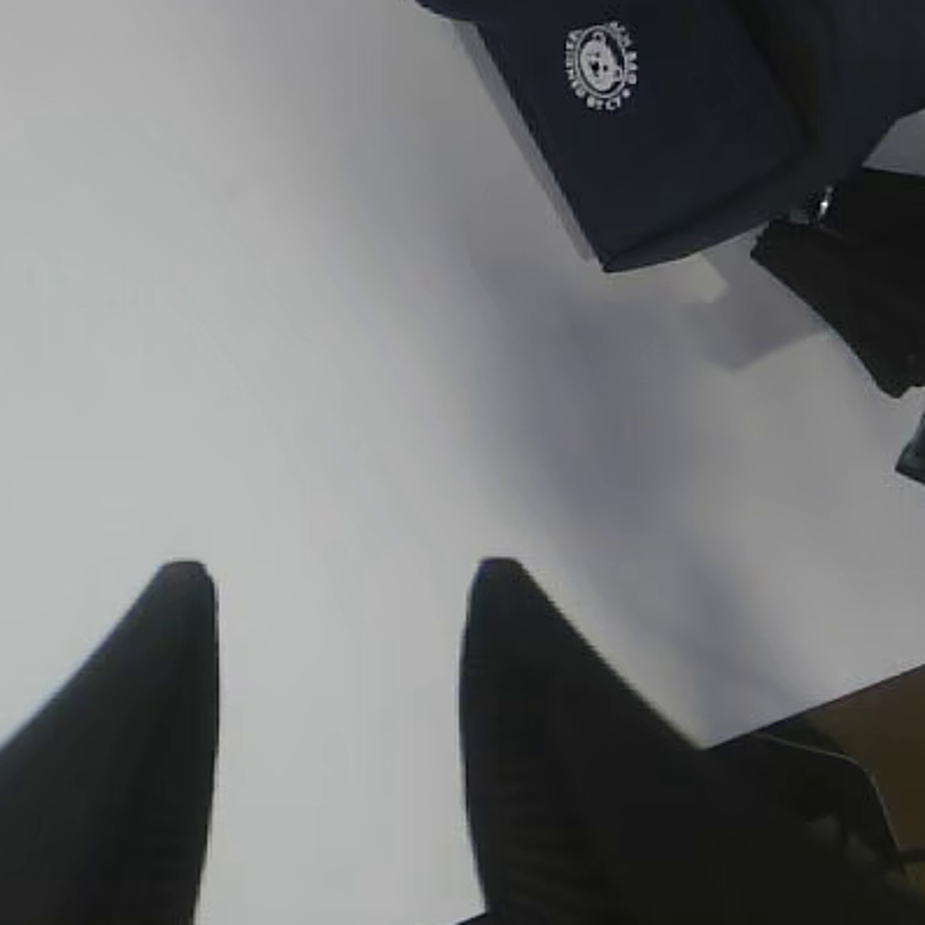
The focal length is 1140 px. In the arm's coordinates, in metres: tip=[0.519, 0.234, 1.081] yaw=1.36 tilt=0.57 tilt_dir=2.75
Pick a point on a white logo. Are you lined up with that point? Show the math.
White logo: pixel (597, 52)
Where the gripper would land: (232, 588)
Gap right in the image ≈ 0.123 m
Gap up in the image ≈ 0.191 m
Image right, in the arm's axes = (cos(yaw), sin(yaw)) = (cos(1.36), sin(1.36)) = (0.209, 0.978)
Image up, in the arm's axes = (-sin(yaw), cos(yaw)) = (-0.978, 0.209)
Move = gap right * image right + gap up * image up = 0.123 * (0.209, 0.978) + 0.191 * (-0.978, 0.209) = (-0.161, 0.160) m
New position = tip + move = (0.519, 0.234) + (-0.161, 0.160) = (0.358, 0.394) m
Distance to move = sqrt((-0.161)^2 + 0.160^2) = 0.227 m
Lined up (within 0.02 m)? 0.227 >= 0.02, so no
